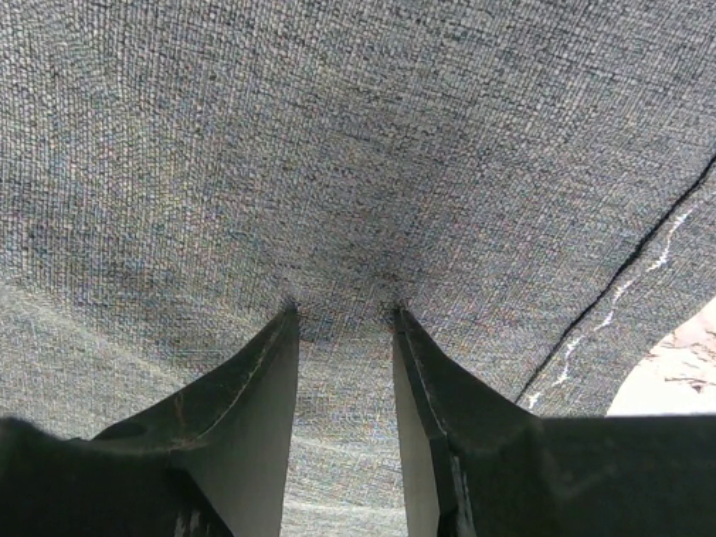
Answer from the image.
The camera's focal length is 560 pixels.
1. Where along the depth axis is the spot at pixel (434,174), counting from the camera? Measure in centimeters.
12.1 centimeters
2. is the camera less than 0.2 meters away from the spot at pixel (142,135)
yep
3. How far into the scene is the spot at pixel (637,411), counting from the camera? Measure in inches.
7.1 inches
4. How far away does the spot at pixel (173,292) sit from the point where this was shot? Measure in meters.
0.146 meters
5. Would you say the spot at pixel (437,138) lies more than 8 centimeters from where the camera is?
yep
